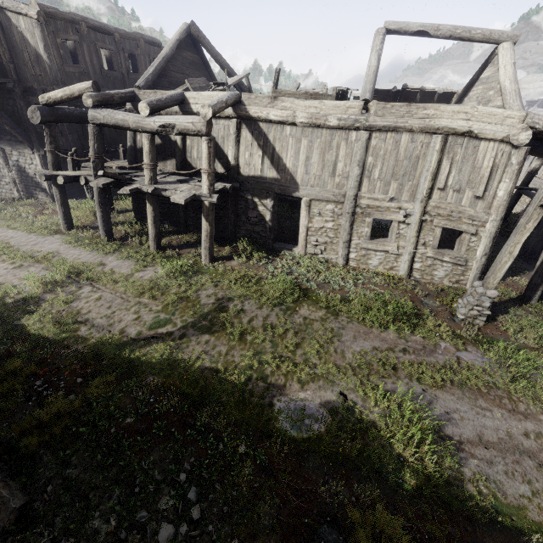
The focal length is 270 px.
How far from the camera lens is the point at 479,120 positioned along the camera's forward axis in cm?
841

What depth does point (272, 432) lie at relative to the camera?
5.45 meters

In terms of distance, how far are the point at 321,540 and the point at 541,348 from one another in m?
8.56

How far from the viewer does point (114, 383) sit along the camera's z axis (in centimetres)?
612

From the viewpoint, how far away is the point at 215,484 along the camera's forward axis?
469 centimetres

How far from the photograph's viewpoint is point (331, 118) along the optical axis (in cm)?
939

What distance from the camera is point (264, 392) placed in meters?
6.08

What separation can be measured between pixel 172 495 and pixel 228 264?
743 centimetres

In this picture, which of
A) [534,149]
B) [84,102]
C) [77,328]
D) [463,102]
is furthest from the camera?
[463,102]

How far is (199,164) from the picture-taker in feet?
37.3

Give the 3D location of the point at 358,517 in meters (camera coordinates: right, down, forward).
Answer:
(1.39, 3.95, 4.35)

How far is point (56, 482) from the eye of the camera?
457cm

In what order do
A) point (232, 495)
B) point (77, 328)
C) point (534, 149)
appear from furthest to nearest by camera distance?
1. point (534, 149)
2. point (77, 328)
3. point (232, 495)

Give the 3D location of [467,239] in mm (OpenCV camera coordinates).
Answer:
(7133, -1155, 9859)

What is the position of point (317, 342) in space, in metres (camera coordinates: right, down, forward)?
(1.27, 1.95, 7.46)

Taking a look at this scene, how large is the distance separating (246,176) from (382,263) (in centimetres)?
657

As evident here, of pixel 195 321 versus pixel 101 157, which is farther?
pixel 101 157

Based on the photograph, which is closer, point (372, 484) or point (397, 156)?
point (372, 484)

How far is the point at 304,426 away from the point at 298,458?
58 cm

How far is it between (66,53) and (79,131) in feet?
31.7

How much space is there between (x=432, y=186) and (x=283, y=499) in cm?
996

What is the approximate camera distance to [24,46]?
39.2ft

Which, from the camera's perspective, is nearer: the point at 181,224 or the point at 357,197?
the point at 357,197
